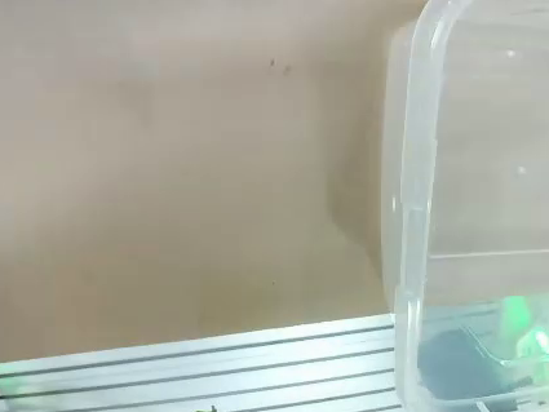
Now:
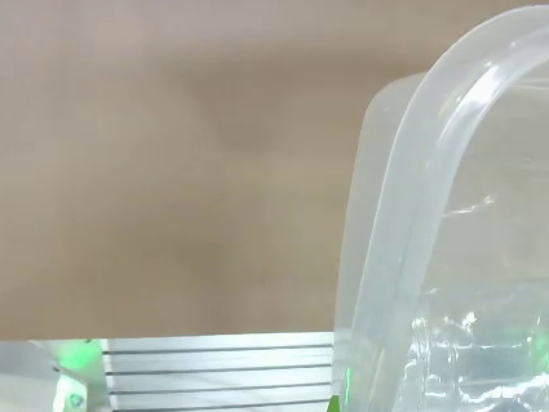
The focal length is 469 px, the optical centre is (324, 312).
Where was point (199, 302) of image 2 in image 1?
out of view
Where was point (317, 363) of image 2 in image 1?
[208, 372]
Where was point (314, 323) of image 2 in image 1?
[76, 343]
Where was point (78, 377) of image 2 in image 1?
out of view
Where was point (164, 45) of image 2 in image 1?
out of view
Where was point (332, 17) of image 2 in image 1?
out of view
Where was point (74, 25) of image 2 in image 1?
out of view
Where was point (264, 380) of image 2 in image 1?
[152, 395]
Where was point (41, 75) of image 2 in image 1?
out of view
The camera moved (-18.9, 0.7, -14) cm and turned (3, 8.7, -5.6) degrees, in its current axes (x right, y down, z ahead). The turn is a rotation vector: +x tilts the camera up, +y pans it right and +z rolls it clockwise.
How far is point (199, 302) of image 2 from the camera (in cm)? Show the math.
Same point in image 1: out of view, so can't triangulate
Depth by eye ~ 34.3 cm
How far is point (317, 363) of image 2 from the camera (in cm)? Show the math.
Same point in image 1: (208, 372)
Lens distortion: small
Without the rotation = (208, 372) rotated by (-3, -8.7, 5.6) degrees = (121, 385)
Disparity in x = 121 - 317 = -196 px
Pixels from centre = 121 - 324 = -203 px
Depth = (focal length * move right - pixels from centre * move ahead) / disparity = (469 * (-18.9) - (-203) * (-14)) / (-196) = (-8864.1 - 2842) / (-196) = -11706.1 / (-196) = 59.7 cm
